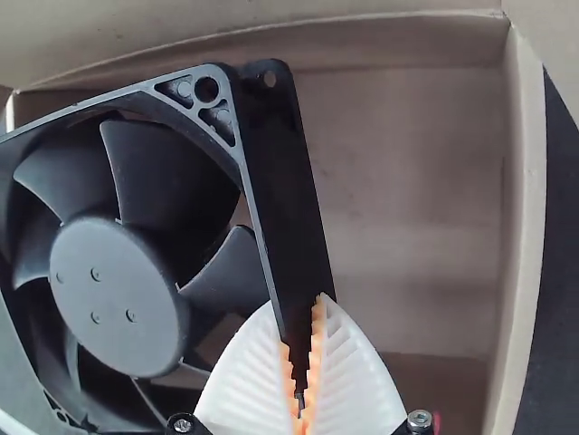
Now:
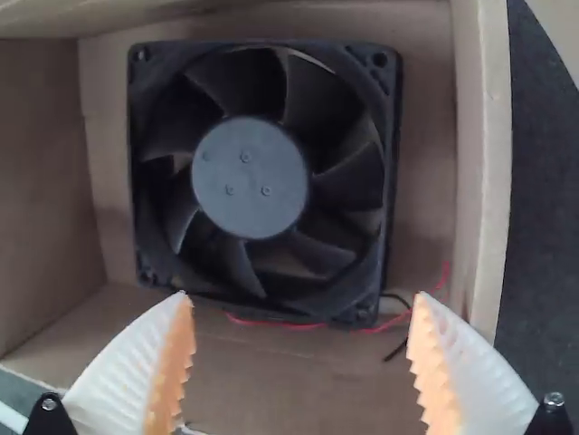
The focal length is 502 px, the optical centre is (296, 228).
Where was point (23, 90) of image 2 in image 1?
hidden
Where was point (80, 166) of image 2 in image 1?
hidden
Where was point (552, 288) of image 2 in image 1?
out of view
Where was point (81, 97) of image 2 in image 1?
hidden
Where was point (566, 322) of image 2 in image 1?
out of view
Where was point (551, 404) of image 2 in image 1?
on the gripper
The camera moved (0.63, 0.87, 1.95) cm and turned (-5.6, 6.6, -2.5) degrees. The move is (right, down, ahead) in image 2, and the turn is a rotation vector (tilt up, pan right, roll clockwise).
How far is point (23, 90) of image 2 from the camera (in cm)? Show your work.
Match in image 1: hidden, so can't triangulate
Estimated depth ≈ 16.7 cm
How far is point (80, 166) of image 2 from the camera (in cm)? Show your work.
Match in image 1: hidden, so can't triangulate
Estimated depth ≈ 20.9 cm
